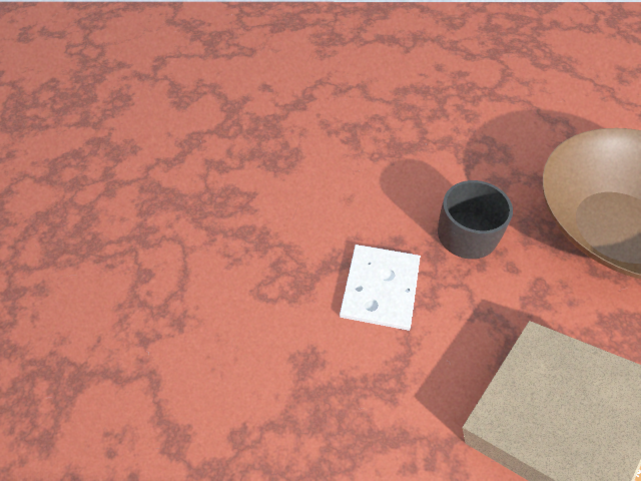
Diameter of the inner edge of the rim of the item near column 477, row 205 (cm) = 6.9
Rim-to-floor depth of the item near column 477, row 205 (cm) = 5.2
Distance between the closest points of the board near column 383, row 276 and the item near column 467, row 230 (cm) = 3.5
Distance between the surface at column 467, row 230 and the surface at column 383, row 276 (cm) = 10.5
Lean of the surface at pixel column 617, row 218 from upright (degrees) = 90
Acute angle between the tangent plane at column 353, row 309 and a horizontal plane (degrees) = 0
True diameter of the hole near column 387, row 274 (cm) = 1.7
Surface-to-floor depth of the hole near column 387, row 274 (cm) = 0.4
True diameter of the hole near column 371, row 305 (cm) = 1.6
